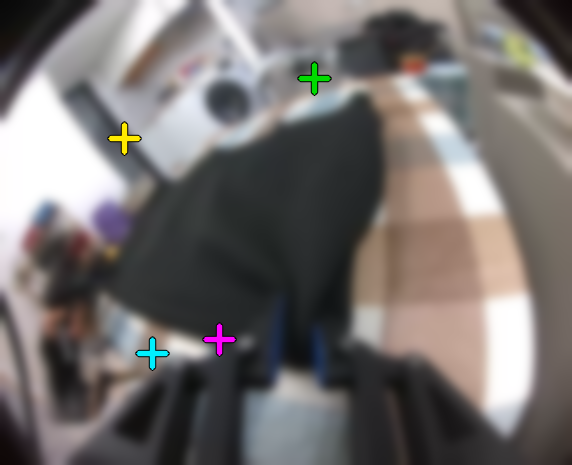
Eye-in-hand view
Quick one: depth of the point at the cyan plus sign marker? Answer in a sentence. The picture puts the point at the cyan plus sign marker at a depth of 0.188 metres.
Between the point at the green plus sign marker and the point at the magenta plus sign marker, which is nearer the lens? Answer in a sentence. Measured from the camera, the closer of the point at the magenta plus sign marker and the point at the green plus sign marker is the point at the magenta plus sign marker.
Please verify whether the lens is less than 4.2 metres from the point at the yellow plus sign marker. Yes.
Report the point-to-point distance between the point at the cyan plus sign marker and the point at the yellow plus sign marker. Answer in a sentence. The vector from the point at the cyan plus sign marker to the point at the yellow plus sign marker has a length of 3.540 metres.
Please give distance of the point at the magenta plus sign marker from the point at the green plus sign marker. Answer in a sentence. As the crow flies, the point at the magenta plus sign marker to the point at the green plus sign marker is 1.741 metres.
